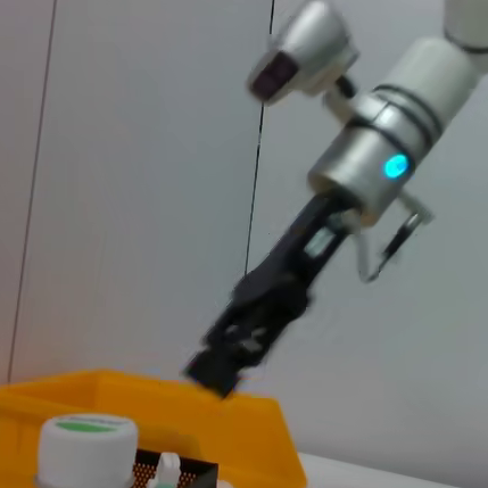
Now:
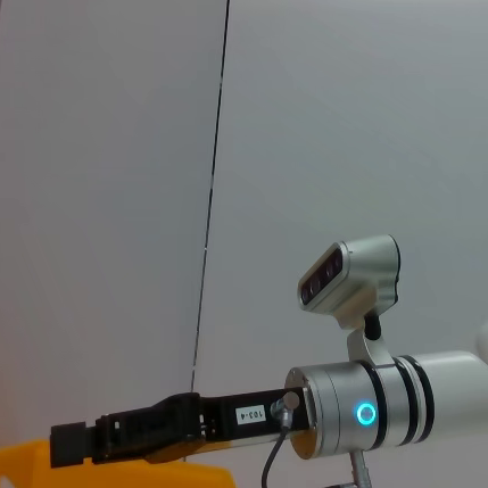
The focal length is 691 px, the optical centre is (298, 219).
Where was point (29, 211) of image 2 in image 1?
[92, 154]
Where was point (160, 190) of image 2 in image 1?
[213, 139]
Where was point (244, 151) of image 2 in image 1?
[293, 102]
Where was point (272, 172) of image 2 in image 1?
[320, 123]
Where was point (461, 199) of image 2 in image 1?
out of view
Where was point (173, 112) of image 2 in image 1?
[225, 62]
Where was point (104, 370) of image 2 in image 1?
[160, 307]
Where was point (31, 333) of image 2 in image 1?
[94, 270]
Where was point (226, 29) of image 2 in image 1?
out of view
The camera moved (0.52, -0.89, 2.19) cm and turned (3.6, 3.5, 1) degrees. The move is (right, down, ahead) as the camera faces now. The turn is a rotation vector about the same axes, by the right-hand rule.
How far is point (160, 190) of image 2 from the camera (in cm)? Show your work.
Match in image 1: (213, 139)
Lens distortion: small
With the camera's turn undone = (213, 139) rotated by (-3.6, -3.5, -1) degrees = (169, 184)
Disparity in x = 169 - 160 = 9 px, too small to triangulate
Depth by eye: about 82.4 cm
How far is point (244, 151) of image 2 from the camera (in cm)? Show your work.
Match in image 1: (293, 102)
Lens distortion: small
With the camera's turn undone = (293, 102) rotated by (-3.6, -3.5, -1) degrees = (249, 147)
Disparity in x = 249 - 244 = 5 px, too small to triangulate
Depth by eye: about 93.2 cm
